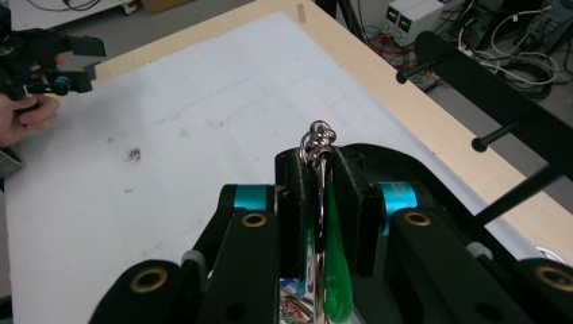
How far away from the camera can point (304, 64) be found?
48.2 centimetres

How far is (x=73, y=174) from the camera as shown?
1.306ft

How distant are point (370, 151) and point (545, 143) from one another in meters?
0.196

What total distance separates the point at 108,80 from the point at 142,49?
10.7 centimetres

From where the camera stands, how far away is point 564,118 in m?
1.201

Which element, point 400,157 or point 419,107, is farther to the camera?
point 419,107

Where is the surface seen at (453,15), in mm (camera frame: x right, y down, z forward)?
(821, -718, 1431)

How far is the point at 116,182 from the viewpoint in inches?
15.23

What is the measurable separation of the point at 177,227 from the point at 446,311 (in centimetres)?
34.3

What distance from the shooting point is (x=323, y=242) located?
3.81 inches

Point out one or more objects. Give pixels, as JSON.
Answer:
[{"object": "key ring", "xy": [318, 143]}]

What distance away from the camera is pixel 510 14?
4.320 ft

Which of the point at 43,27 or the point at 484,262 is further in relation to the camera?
the point at 43,27

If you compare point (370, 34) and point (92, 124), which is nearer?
point (92, 124)

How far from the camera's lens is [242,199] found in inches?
3.28

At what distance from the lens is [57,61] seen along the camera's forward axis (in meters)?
0.378

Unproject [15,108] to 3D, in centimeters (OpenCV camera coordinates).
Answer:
(-34.0, -6.6, 36.6)

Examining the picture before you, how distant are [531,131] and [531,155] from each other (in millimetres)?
1242
